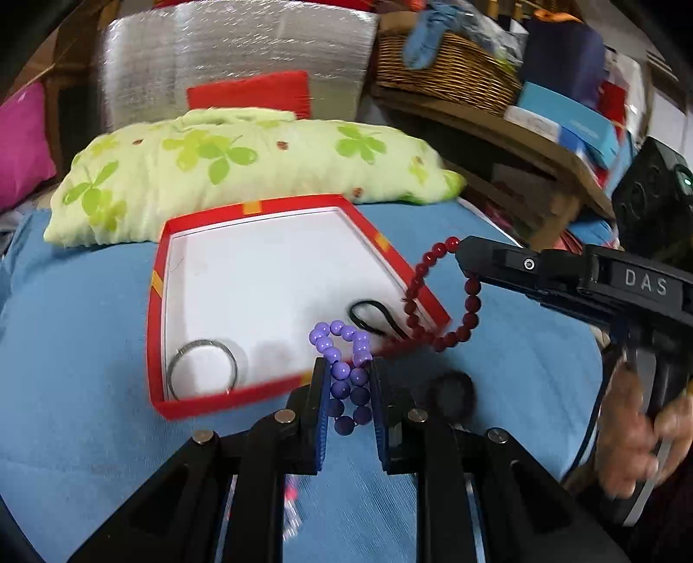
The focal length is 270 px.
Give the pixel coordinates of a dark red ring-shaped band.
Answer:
[451, 394]

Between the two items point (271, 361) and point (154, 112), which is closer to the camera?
point (271, 361)

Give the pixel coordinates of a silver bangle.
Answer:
(203,368)

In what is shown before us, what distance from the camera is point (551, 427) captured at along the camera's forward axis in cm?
19.9

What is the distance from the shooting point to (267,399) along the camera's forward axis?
0.626 feet

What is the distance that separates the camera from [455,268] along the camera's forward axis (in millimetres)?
368

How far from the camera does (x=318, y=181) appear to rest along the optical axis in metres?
0.384

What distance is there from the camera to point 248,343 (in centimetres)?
22.0

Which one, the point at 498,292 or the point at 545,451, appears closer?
the point at 545,451

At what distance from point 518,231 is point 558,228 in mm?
226

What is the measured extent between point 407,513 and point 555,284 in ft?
0.584

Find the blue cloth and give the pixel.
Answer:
(78, 338)

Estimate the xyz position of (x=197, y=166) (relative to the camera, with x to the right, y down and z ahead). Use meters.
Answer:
(-0.209, -0.183, 0.297)

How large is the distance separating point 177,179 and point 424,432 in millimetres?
395

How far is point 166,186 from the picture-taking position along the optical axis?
0.930 feet

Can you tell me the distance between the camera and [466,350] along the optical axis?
0.849 feet

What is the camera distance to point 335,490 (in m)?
0.151

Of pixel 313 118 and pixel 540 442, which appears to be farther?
pixel 313 118

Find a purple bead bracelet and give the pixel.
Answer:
(342, 368)

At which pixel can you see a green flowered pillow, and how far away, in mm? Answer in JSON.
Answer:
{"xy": [243, 168], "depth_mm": 326}

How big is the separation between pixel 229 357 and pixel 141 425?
0.103 m

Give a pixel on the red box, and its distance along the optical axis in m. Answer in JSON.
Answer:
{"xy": [243, 396], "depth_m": 0.171}

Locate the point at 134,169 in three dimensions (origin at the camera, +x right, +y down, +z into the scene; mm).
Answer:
(-303, -183, 255)
